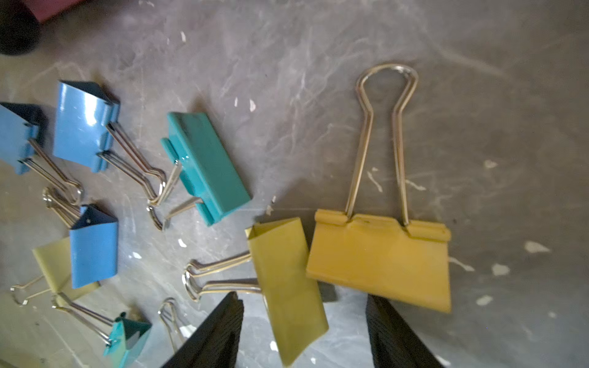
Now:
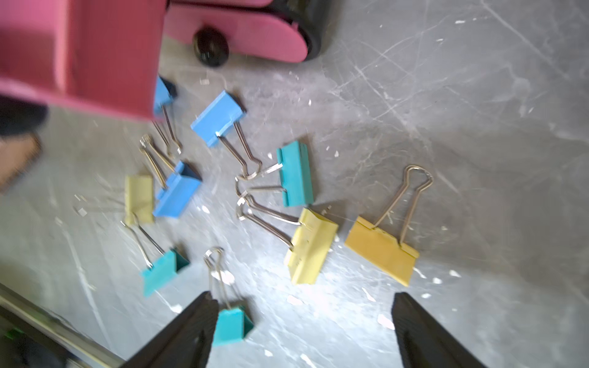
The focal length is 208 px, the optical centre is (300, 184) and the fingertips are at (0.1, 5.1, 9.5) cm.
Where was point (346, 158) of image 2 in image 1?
[268, 105]
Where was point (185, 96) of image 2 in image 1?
[53, 116]
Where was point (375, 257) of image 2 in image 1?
[371, 274]
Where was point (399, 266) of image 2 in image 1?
[420, 273]
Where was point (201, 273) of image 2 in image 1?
[165, 333]
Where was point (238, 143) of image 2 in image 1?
[129, 152]
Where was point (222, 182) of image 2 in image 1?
[136, 213]
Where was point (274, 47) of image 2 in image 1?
out of view
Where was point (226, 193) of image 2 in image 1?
[146, 226]
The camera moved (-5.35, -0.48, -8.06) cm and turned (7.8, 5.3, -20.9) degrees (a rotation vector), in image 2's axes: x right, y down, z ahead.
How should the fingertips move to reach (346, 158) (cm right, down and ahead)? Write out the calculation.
In image 1: (268, 105)
Lens distortion: small
Corrected for the turn = (268, 105) rotated by (-7.8, -5.3, 20.9) degrees = (275, 125)
Disparity in x = 275 - 346 = -71 px
Pixels from centre = 275 - 300 = -25 px
Depth = (focal length × move right - pixels from centre × move ahead) / disparity = (208 × (-5.35) - (-25) × (-8.06)) / (-71) = (-1112.8 - 201.5) / (-71) = -1314.3 / (-71) = 18.5 cm
Right of the camera = (x - centre x) × depth / focal length = (346 - 300) × 18.5 / 208 = 4.1 cm
Down from the camera = (y - centre y) × depth / focal length = (158 - 184) × 18.5 / 208 = -2.3 cm
Offset = (right, down, depth) - fingertips = (4.1, -2.3, 18.5) - (0.1, 5.1, 9.5) = (4.0, -7.4, 9.0) cm
Between the fingers? no
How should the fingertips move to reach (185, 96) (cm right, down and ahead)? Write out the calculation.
In image 1: (53, 116)
Lens distortion: small
Corrected for the turn = (53, 116) rotated by (-7.8, -5.3, 20.9) degrees = (60, 50)
Disparity in x = 60 - 185 = -125 px
Pixels from centre = 60 - 300 = -240 px
Depth = (focal length × move right - pixels from centre × move ahead) / disparity = (208 × (-5.35) - (-240) × (-8.06)) / (-125) = (-1112.8 - 1934.4) / (-125) = -3047.2 / (-125) = 24.4 cm
Right of the camera ≈ -13.6 cm
Down from the camera ≈ -9.7 cm
Offset = (right, down, depth) - fingertips = (-13.6, -9.7, 24.4) - (0.1, 5.1, 9.5) = (-13.7, -14.8, 14.9) cm
Between the fingers? no
